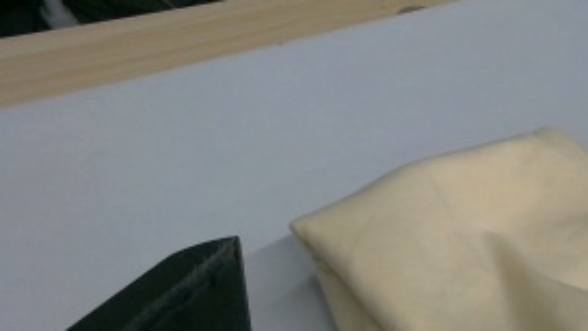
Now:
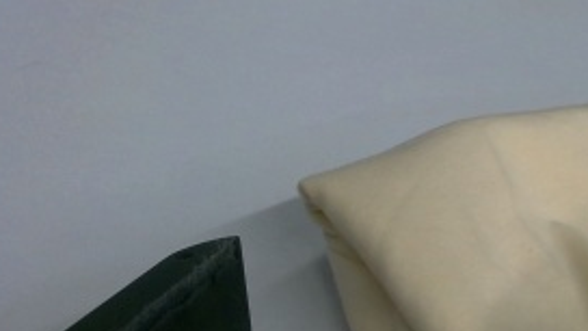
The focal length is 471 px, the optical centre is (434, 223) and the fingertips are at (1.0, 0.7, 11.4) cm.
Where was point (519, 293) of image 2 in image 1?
[451, 286]
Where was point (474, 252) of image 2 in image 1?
[416, 260]
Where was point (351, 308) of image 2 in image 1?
[335, 309]
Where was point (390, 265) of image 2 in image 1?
[353, 275]
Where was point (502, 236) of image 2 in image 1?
[439, 247]
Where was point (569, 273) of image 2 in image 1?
[494, 270]
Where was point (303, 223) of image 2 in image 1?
[298, 252]
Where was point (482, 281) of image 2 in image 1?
[422, 281]
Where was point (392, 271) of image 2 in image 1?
[355, 279]
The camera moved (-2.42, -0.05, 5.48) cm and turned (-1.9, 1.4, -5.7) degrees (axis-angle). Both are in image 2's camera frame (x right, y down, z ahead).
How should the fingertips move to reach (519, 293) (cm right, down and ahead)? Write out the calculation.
Match in image 1: (451, 286)
Lens distortion: small
With the camera's turn undone = (451, 286) rotated by (1.9, -1.4, 5.7) degrees = (434, 271)
Disparity in x = 434 − 519 = -85 px
Pixels from centre = 434 − 434 = 0 px
Depth = (focal length × move right − pixels from centre × move ahead) ÷ disparity = (471 × (-2.42) − 0 × 5.48) ÷ (-85) = (-1139.82 − 0) ÷ (-85) = -1139.82 ÷ (-85) = 13.4 cm
Right of the camera = (x − centre x) × depth ÷ focal length = (519 − 434) × 13.4 ÷ 471 = 2.4 cm
Down from the camera = (y − centre y) × depth ÷ focal length = (293 − 223) × 13.4 ÷ 471 = 2.0 cm
From the fingertips = (right, down, depth) − fingertips = (2.4, 2.0, 13.4) − (1.0, 0.7, 11.4) = (1.4, 1.3, 2.0) cm
If I closed now, would that point be between the fingertips? no
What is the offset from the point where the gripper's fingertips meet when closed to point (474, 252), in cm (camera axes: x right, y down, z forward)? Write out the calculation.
Match in image 1: (416, 260)
Lens distortion: small
With the camera's turn undone = (416, 260) rotated by (1.9, -1.4, 5.7) degrees = (402, 242)
Disparity in x = 402 − 474 = -72 px
Pixels from centre = 402 − 434 = -32 px
Depth = (focal length × move right − pixels from centre × move ahead) ÷ disparity = (471 × (-2.42) − (-32) × 5.48) ÷ (-72) = (-1139.82 − (-175.36)) ÷ (-72) = -964.46 ÷ (-72) = 13.4 cm
Right of the camera = (x − centre x) × depth ÷ focal length = (474 − 434) × 13.4 ÷ 471 = 1.1 cm
Down from the camera = (y − centre y) × depth ÷ focal length = (252 − 223) × 13.4 ÷ 471 = 0.8 cm
From the fingertips = (right, down, depth) − fingertips = (1.1, 0.8, 13.4) − (1.0, 0.7, 11.4) = (0.1, 0.1, 2.0) cm
If I closed now, would that point be between the fingertips? no
